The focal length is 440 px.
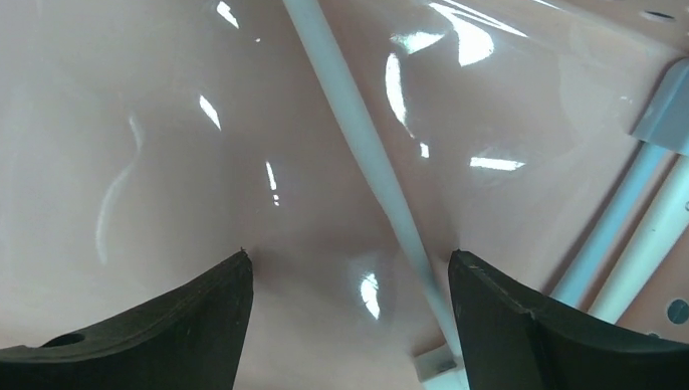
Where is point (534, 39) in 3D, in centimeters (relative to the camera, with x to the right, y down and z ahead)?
(5.5, -4.5, 12.4)

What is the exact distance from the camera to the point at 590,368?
5.9cm

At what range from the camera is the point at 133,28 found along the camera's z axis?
12.3 centimetres

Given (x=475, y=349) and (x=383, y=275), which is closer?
(x=475, y=349)

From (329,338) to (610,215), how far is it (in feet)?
0.352

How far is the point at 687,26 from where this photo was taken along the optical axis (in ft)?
0.345

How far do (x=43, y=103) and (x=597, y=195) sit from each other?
0.577 ft

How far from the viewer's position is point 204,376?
98 millimetres

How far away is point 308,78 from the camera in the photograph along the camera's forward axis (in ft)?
0.422

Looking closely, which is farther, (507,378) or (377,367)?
(377,367)

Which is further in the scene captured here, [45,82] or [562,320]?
[45,82]

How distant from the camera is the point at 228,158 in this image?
0.138 meters

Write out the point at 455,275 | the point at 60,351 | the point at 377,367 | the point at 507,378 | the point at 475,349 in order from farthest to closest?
1. the point at 377,367
2. the point at 455,275
3. the point at 475,349
4. the point at 507,378
5. the point at 60,351

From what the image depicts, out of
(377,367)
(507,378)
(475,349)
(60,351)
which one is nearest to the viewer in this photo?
(60,351)

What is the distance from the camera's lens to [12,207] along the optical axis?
14.4 cm

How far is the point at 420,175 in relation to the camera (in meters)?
0.140

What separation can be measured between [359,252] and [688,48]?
115 millimetres

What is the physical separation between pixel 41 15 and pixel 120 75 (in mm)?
24

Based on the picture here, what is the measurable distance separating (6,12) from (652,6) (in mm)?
168

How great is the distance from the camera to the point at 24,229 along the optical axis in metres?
0.147

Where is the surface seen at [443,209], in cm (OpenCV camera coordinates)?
(3.3, 0.5, 14.4)

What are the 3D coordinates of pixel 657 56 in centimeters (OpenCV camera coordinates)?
(9.2, -4.1, 12.5)
